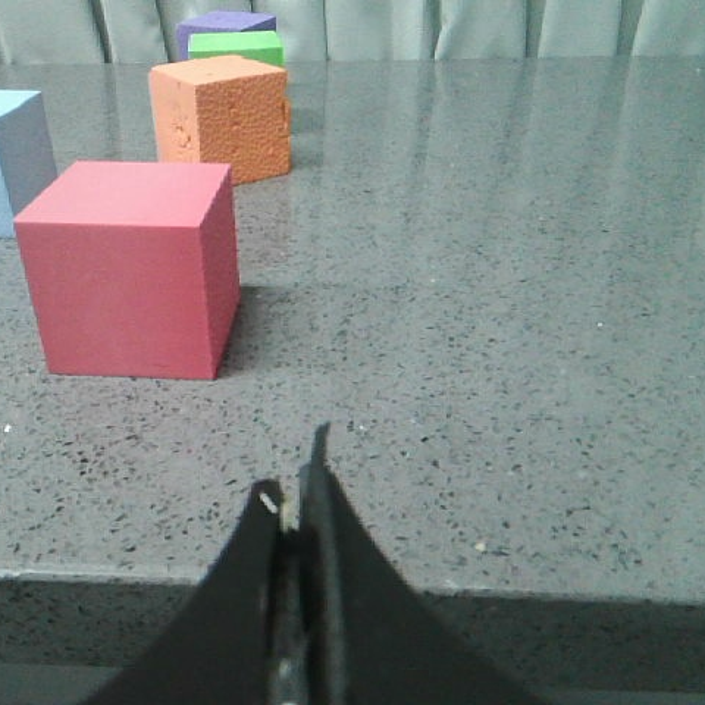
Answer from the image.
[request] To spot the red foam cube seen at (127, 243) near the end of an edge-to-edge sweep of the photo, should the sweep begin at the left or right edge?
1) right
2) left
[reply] 1)
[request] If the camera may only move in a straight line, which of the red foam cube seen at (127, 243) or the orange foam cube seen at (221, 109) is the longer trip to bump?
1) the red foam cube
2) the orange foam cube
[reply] 2)
